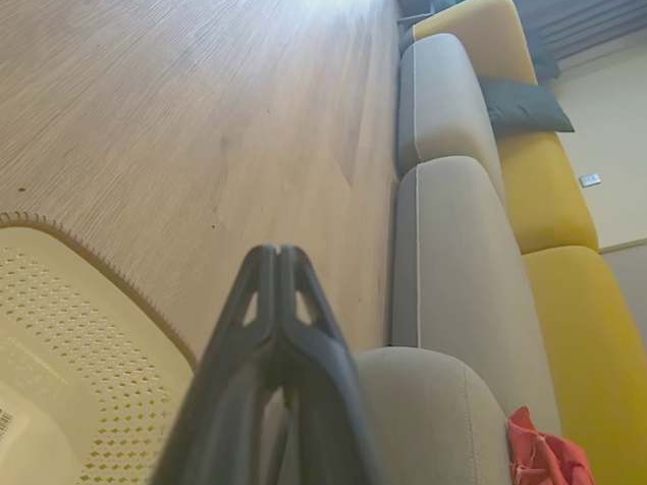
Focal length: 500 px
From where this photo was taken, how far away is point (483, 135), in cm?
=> 210.5 cm
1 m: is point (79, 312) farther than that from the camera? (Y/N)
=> N
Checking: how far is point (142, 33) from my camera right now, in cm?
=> 79.4 cm
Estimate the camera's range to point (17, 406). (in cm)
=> 47.4 cm
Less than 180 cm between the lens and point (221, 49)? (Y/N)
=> Y
